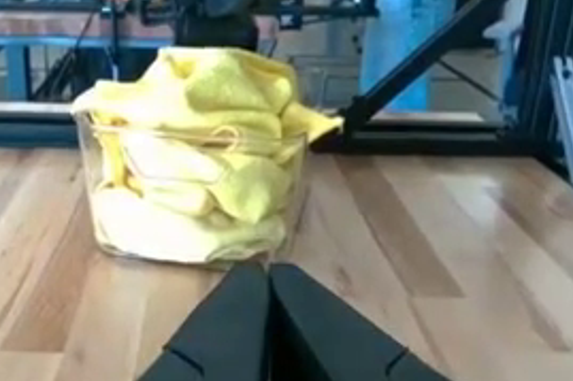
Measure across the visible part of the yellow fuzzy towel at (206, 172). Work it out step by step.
Physical size ≈ 15.2 cm
Edges: (206, 50), (206, 260)
Apparent size = 260 − 50 = 210 px
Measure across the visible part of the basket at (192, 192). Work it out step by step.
Physical size ≈ 9.6 cm
Edges: (179, 263), (192, 134)
Apparent size = √((192 − 179)² + (263 − 134)²) = 130 px
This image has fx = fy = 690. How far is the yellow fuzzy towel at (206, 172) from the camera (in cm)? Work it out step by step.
Distance from the camera = focal length × physical size / apparent size = 690 × 15.2 / 210 = 49.9 cm
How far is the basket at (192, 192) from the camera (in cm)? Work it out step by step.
Distance from the camera = focal length × physical size / apparent size = 690 × 9.6 / 130 = 51.0 cm
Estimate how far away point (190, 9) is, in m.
0.581
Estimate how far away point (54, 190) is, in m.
0.647
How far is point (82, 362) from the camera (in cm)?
40.0
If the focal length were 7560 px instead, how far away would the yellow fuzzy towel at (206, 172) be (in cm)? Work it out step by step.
Distance from the camera = focal length × physical size / apparent size = 7560 × 15.2 / 210 = 547.2 cm
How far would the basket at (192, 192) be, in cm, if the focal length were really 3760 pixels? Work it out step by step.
Distance from the camera = focal length × physical size / apparent size = 3760 × 9.6 / 130 = 277.7 cm
